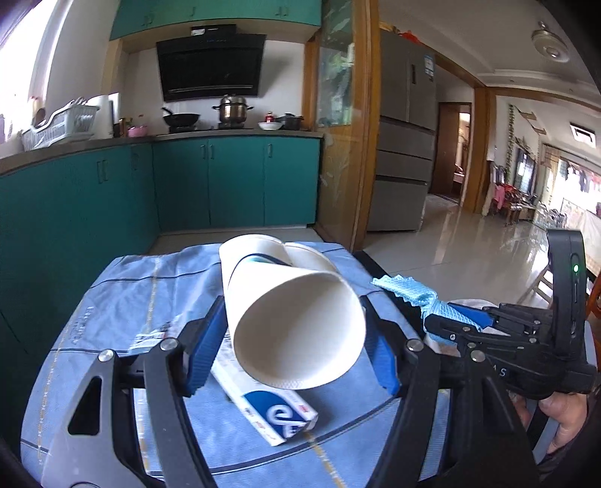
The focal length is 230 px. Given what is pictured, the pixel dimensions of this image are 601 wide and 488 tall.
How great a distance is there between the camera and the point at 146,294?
32.9 centimetres

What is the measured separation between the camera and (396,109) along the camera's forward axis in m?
1.508

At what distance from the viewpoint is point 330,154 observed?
1593 mm

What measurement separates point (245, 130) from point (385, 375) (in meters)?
1.729

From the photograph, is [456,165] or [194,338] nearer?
[194,338]

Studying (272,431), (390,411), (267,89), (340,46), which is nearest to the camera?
(272,431)

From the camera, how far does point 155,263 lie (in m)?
0.396

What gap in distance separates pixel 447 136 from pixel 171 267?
5.383 m

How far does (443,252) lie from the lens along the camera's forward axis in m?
1.694

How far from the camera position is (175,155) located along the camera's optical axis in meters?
1.457

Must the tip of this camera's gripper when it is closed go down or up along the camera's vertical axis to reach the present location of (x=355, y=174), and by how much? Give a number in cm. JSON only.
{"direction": "up", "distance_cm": 42.7}

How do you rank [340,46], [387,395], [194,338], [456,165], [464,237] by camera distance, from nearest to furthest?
[194,338] → [387,395] → [340,46] → [464,237] → [456,165]

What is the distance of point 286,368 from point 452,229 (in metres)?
2.927

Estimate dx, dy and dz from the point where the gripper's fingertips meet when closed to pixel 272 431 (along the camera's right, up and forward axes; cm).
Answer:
(-1.7, -12.9, 1.8)

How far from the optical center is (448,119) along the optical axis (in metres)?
3.546

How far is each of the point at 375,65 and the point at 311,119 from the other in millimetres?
942

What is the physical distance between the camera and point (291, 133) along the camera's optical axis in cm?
160.6

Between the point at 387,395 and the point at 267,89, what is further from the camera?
the point at 267,89

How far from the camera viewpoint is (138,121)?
5.296ft

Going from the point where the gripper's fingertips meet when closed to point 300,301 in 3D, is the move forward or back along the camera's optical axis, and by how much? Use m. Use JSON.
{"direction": "back", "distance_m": 0.045}

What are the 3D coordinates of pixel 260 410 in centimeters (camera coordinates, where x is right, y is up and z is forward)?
(-2.7, -14.6, 15.9)

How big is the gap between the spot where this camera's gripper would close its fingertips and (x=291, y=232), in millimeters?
1745

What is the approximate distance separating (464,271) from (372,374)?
1.721m

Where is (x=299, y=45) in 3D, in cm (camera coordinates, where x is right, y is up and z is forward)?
(7.4, 197.6, 170.3)

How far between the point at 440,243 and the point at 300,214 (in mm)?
1363

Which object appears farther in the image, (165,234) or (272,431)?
(165,234)

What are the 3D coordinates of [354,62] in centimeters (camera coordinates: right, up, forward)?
(38.7, 110.6, 106.2)
